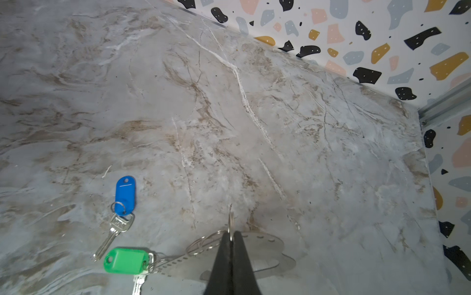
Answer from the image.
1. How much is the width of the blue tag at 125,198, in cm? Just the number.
2.4
